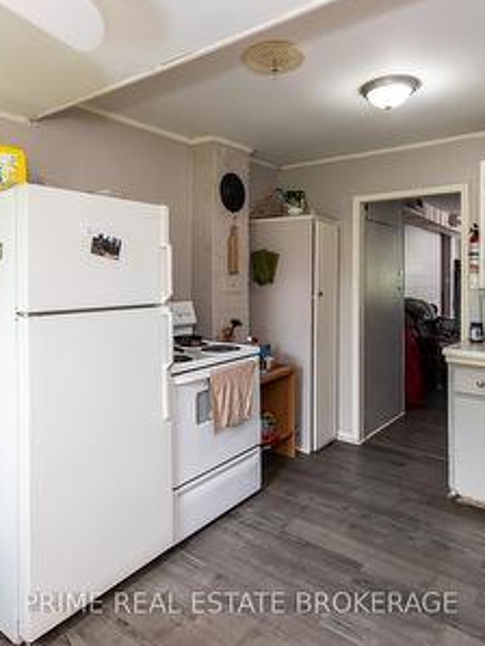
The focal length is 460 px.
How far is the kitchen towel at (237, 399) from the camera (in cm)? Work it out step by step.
Edge pixels: (234, 363), (234, 427)
Real span ≈ 35.7 cm
Apparent span = 427 − 363 = 64 px
Distance = focal length × real span ÷ apparent span = 460 × 35.7 ÷ 64 = 256.6 cm
